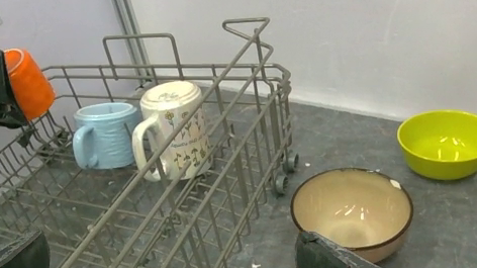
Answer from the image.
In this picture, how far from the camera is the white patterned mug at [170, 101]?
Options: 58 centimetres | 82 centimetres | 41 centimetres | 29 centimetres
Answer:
58 centimetres
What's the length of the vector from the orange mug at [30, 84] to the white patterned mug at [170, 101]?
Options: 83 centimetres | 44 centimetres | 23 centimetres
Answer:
23 centimetres
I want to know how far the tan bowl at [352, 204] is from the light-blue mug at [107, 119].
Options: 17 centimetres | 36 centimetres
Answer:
36 centimetres
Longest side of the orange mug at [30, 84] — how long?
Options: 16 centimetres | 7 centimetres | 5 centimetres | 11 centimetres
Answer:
11 centimetres
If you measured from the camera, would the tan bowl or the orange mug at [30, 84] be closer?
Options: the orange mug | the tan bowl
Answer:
the tan bowl
